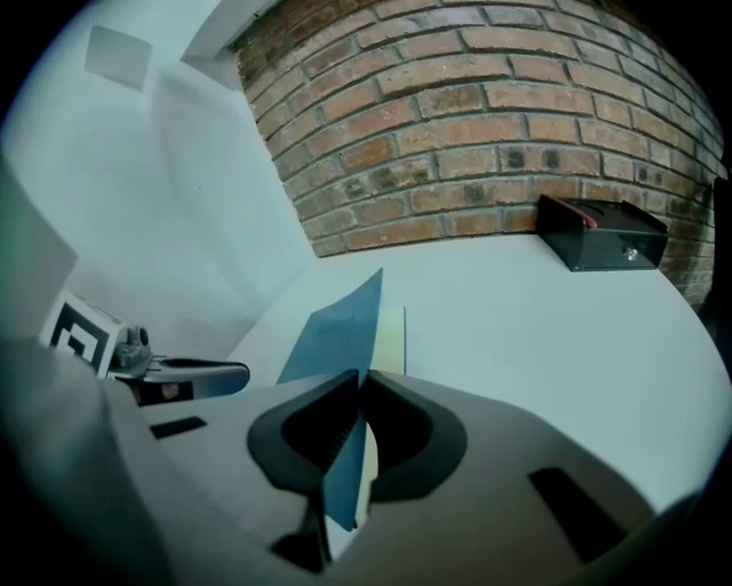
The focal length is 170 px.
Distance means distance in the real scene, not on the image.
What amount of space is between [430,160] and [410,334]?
30.4 cm

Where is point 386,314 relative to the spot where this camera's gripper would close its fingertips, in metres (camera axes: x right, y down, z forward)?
(0.035, -0.018, 0.123)

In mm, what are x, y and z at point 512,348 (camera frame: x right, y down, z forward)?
(143, 58, 132)

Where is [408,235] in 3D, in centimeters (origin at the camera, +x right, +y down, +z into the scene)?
(9.8, -11.9, 36.9)

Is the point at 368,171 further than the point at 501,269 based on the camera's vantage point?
Yes

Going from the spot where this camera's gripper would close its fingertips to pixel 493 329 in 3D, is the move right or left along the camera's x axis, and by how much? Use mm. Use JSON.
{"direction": "right", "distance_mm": 144}

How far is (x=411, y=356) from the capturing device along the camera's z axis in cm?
16.9

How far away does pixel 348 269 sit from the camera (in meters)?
0.37

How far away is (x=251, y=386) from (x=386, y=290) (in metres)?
0.24

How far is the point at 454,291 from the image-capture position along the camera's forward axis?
220 mm

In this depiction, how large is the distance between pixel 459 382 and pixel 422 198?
1.052ft

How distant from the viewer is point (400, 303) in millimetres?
236

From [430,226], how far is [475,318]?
0.23m

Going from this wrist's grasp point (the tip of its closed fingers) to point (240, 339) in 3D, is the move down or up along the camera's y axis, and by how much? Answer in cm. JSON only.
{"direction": "down", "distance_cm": 5.6}

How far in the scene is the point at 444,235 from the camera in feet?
1.12

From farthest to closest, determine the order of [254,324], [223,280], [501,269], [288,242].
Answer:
[288,242]
[254,324]
[223,280]
[501,269]

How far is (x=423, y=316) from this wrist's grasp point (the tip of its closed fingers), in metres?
0.13

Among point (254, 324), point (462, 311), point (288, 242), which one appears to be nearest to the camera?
point (462, 311)

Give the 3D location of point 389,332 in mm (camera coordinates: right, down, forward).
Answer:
(29, 53, 203)

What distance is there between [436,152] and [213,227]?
445 mm

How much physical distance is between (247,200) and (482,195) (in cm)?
48.7

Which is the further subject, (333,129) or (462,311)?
(333,129)

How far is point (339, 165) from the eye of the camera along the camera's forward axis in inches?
12.55

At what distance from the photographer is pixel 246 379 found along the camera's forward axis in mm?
143

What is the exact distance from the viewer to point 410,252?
13.70 inches

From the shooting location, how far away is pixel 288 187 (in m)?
0.38

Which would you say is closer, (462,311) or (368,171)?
(462,311)
